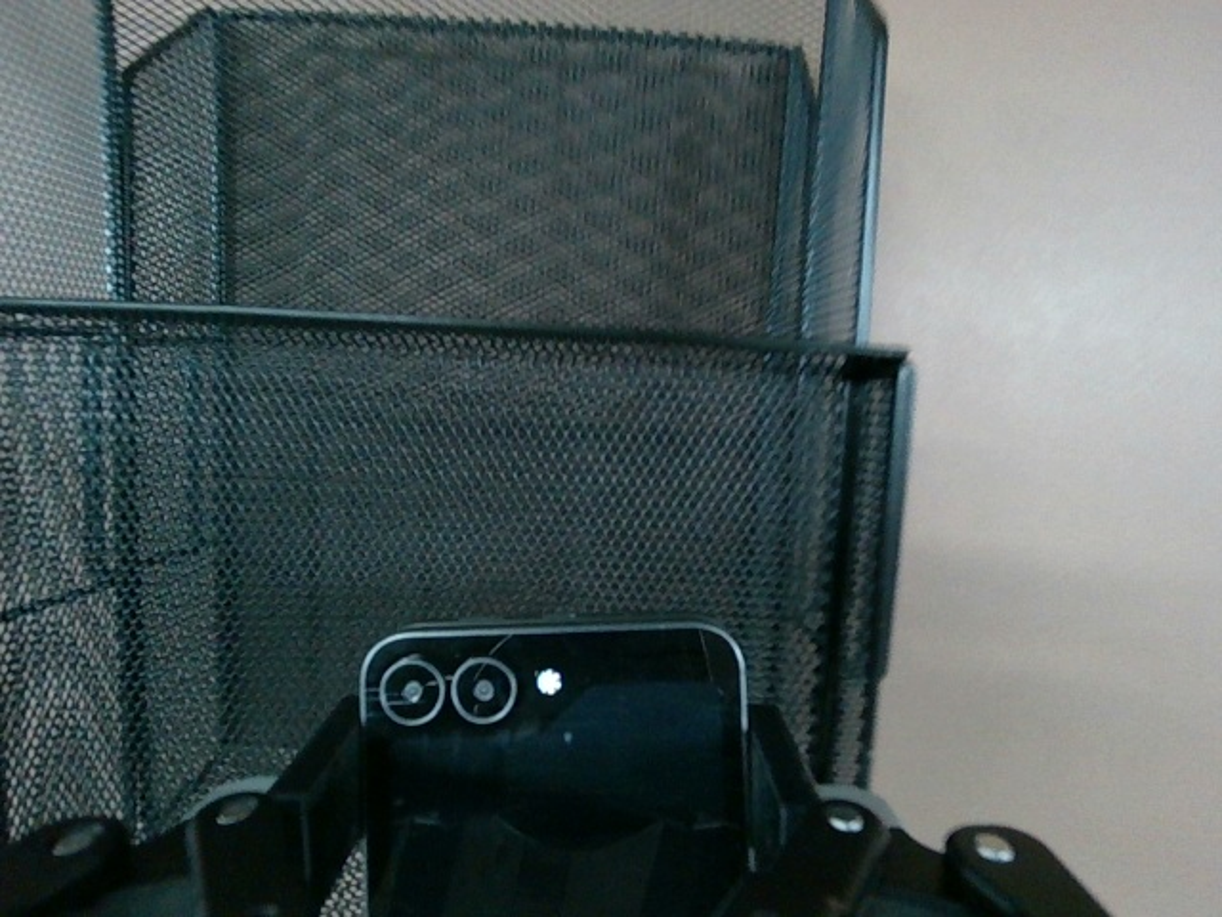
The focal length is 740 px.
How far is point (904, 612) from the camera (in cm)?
33.7
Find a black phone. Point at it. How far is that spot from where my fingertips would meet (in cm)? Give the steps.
Where the fingertips would meet: at (567, 730), depth ≈ 16.4 cm
Black phone: at (558, 765), depth ≈ 13.7 cm
Ahead = object depth − fingertip depth = 13.7 − 16.4 = -2.7 cm
Right of the fingertips ≈ 0.0 cm
Down from the fingertips ≈ -0.3 cm
Straight-line distance = √(ahead² + right² + down²) = √((-2.7)² + 0.0² + (-0.3)²) = 2.7 cm
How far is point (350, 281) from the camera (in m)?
0.312
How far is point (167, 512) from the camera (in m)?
0.271
